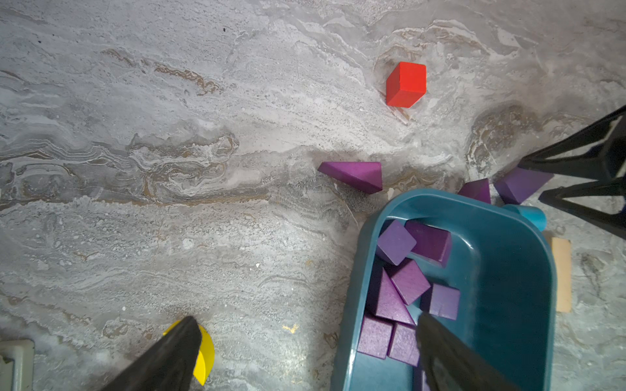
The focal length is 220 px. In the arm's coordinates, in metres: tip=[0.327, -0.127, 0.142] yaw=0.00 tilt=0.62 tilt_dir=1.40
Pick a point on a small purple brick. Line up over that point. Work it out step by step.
Small purple brick: pixel (518, 185)
Going straight down, the gripper lands at: (292, 273)
Offset right in the image ≈ 0.248 m
Offset up in the image ≈ 0.086 m
Image right, in the arm's axes = (cos(yaw), sin(yaw)) = (cos(0.00), sin(0.00)) = (1.000, 0.000)
Image up, in the arm's axes = (-sin(yaw), cos(yaw)) = (0.000, 1.000)
Move = offset right × image right + offset up × image up = 0.248 × (1.000, 0.000) + 0.086 × (0.000, 1.000) = (0.248, 0.086) m
Goal = tip + move = (0.327, -0.127) + (0.248, 0.086) = (0.575, -0.041) m
Length of the move = √(0.248² + 0.086²) = 0.262 m
Lined up before the move (within 0.02 m)? 0.262 ≥ 0.02, so no
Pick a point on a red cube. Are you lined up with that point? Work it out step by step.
Red cube: pixel (407, 78)
Going straight down, the gripper lands at: (292, 273)
Offset right in the image ≈ 0.113 m
Offset up in the image ≈ 0.182 m
Image right, in the arm's axes = (cos(yaw), sin(yaw)) = (cos(0.00), sin(0.00)) = (1.000, 0.000)
Image up, in the arm's axes = (-sin(yaw), cos(yaw)) = (0.000, 1.000)
Move = offset right × image right + offset up × image up = 0.113 × (1.000, 0.000) + 0.182 × (0.000, 1.000) = (0.113, 0.182) m
Goal = tip + move = (0.327, -0.127) + (0.113, 0.182) = (0.440, 0.055) m
Length of the move = √(0.113² + 0.182²) = 0.214 m
Lined up (within 0.02 m)? 0.214 ≥ 0.02, so no
